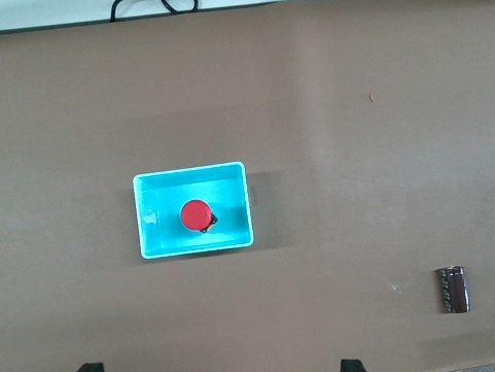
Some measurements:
camera depth of the box (centimetres) = 58
sensor-to-button distance (centimetres) = 50
grip width for the button (centimetres) = 4
